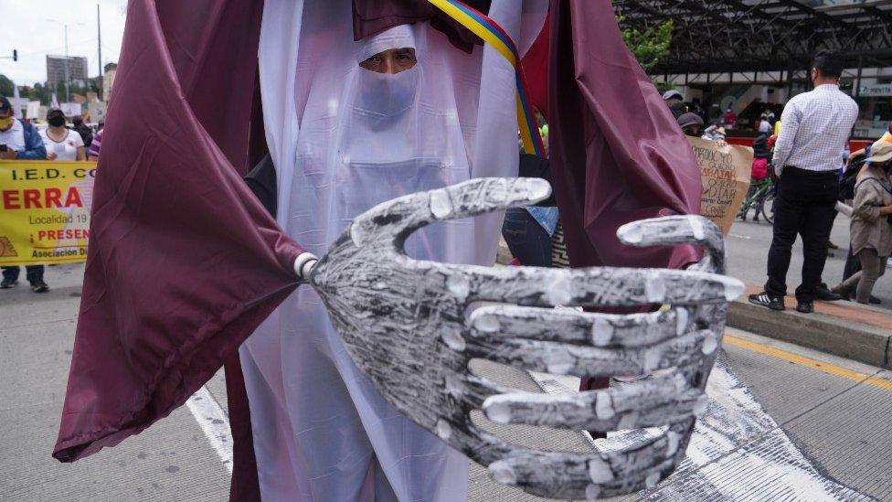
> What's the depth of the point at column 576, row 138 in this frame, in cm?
Approximately 217.0 cm
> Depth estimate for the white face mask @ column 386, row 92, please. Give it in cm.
Approximately 220.6 cm
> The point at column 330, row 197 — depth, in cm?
Approximately 215.3 cm
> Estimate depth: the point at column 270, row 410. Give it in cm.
Approximately 234.5 cm
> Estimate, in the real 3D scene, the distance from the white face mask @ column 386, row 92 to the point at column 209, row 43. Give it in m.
Approximately 0.418 m
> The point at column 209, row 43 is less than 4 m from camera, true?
Yes
